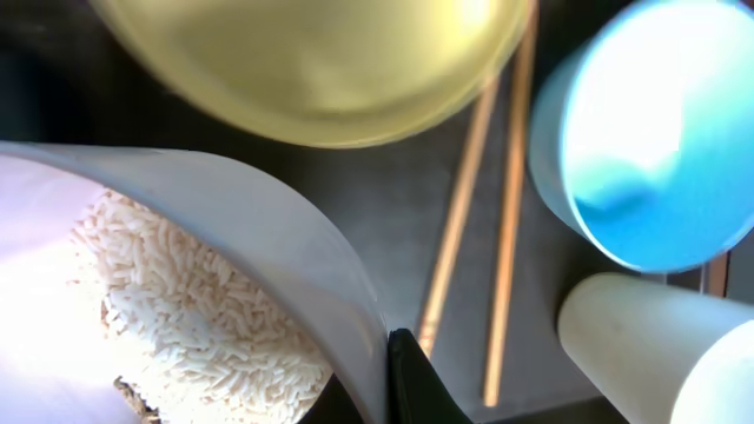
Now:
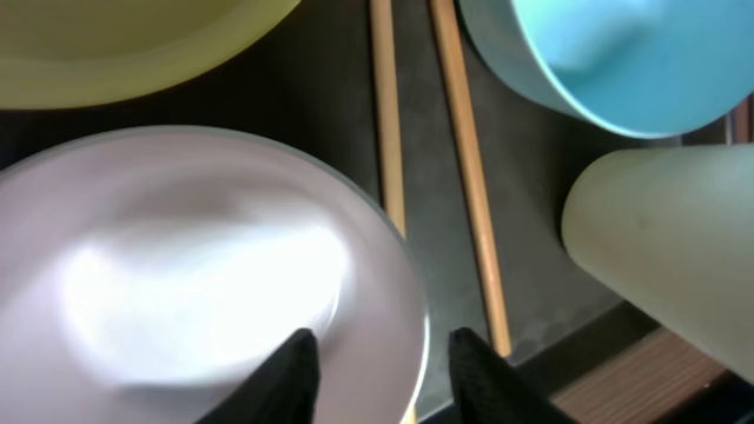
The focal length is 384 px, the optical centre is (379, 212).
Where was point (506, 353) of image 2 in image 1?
[491, 404]
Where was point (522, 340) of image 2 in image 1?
[507, 400]
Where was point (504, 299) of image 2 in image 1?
[502, 361]
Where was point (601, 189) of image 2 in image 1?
[595, 297]
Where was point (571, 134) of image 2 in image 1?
[583, 251]
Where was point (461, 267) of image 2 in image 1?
[477, 325]
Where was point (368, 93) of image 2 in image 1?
[449, 184]
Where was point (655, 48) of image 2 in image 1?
[655, 209]
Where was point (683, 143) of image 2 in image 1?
[668, 282]
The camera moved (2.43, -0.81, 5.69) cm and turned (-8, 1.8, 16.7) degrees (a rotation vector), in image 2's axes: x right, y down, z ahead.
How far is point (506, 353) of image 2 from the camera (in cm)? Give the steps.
Match in image 1: (491, 404)
Lens distortion: small
Corrected for the turn = (491, 404) rotated by (8, -1.8, -16.7) degrees = (513, 305)
Disparity in y = 305 - 353 = -48 px
Pixels from centre = 305 - 212 = 93 px
Depth = (focal length × move down - pixels from centre × move ahead) / disparity = (384 × (-0.81) - 93 × 5.69) / (-48) = (-311.04 - 529.17) / (-48) = -840.21 / (-48) = 17.5 cm
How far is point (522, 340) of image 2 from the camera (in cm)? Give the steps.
Match in image 1: (507, 400)
Lens distortion: small
Corrected for the turn = (507, 400) rotated by (8, -1.8, -16.7) degrees = (526, 297)
Disparity in y = 297 - 340 = -43 px
Pixels from centre = 297 - 212 = 85 px
Depth = (focal length × move down - pixels from centre × move ahead) / disparity = (384 × (-0.81) - 85 × 5.69) / (-43) = (-311.04 - 483.65) / (-43) = -794.69 / (-43) = 18.5 cm
